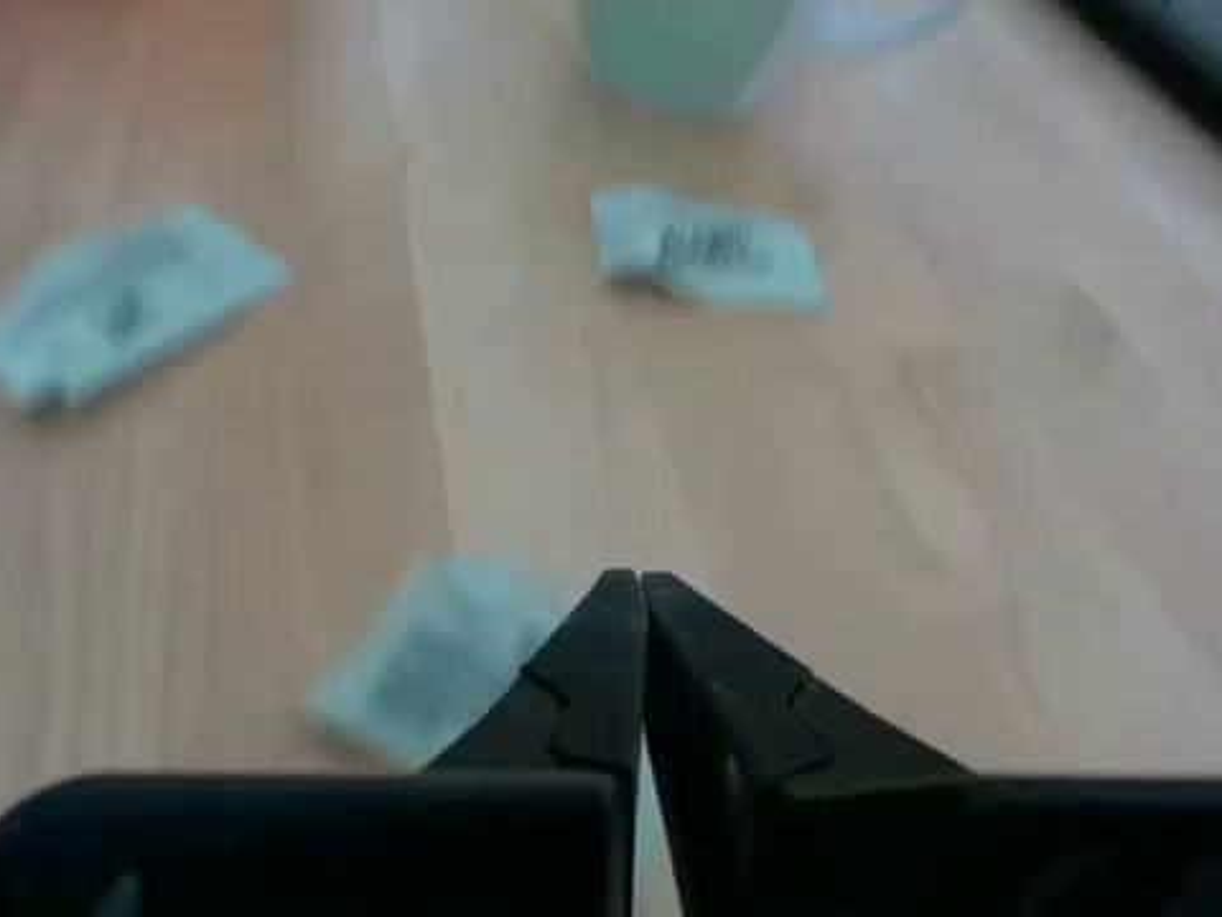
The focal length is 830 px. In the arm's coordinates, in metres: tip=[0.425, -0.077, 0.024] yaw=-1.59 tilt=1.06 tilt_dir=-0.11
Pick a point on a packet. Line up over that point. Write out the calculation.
Packet: pixel (418, 661)
Spot straight below the gripper: (588, 704)
Offset right in the image: about -0.028 m
Offset up in the image: about 0.005 m
Image right, in the arm's axes = (cos(yaw), sin(yaw)) = (cos(-1.59), sin(-1.59)) = (-0.019, -1.000)
Image up, in the arm's axes = (-sin(yaw), cos(yaw)) = (1.000, -0.019)
Move = offset right * image right + offset up * image up = -0.028 * (-0.019, -1.000) + 0.005 * (1.000, -0.019) = (0.006, 0.028) m
Goal = tip + move = (0.425, -0.077) + (0.006, 0.028) = (0.431, -0.049) m
Length of the move = sqrt(0.006^2 + 0.028^2) = 0.029 m
Lined up already (within 0.02 m)? 0.029 >= 0.02, so no
